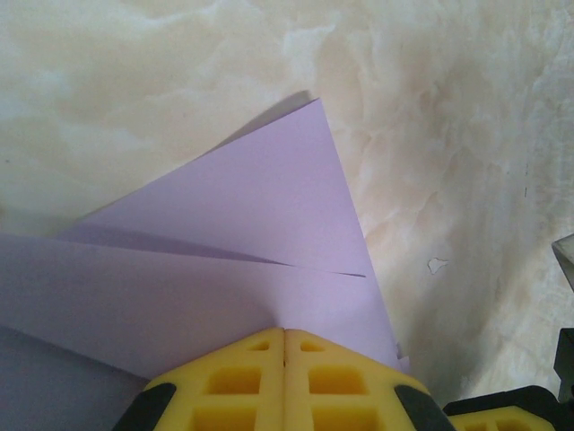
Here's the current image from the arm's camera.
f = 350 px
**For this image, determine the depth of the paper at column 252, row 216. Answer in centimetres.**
8.8

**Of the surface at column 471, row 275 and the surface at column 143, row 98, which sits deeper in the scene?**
surface at column 471, row 275

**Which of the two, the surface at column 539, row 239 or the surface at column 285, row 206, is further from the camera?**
surface at column 539, row 239

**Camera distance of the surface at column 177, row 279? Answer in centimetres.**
7.6

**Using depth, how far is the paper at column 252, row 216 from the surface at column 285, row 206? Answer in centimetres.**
1.1

